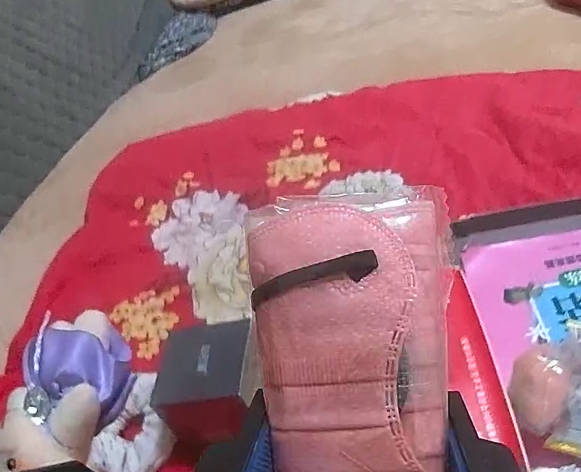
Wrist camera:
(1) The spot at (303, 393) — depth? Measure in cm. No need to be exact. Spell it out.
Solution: Ten centimetres
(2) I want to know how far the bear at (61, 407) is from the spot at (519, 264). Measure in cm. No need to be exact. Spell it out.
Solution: Thirty-six centimetres
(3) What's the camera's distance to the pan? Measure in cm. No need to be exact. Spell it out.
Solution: Pan not found
